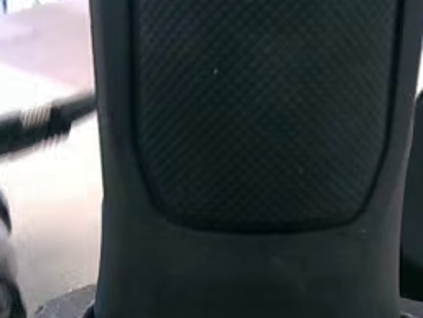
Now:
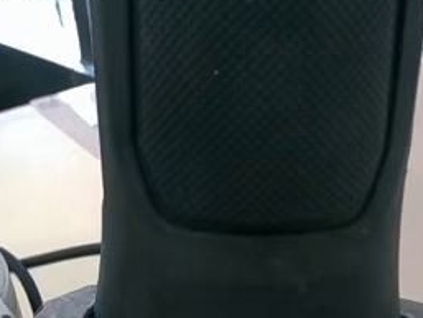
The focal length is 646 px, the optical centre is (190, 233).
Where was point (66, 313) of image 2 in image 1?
on the gripper
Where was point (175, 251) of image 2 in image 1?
on the gripper
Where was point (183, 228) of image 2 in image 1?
on the gripper
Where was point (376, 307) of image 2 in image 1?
on the gripper
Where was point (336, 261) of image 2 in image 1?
on the gripper
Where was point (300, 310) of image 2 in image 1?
on the gripper
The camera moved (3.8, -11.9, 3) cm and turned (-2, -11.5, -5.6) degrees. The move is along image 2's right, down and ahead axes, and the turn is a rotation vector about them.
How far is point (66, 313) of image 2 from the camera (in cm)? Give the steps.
In image 1: it moves with the camera, so can't triangulate
Depth by eye ≈ 8.1 cm
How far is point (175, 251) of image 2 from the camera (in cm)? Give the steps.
In image 1: it moves with the camera, so can't triangulate
Depth by eye ≈ 6.5 cm
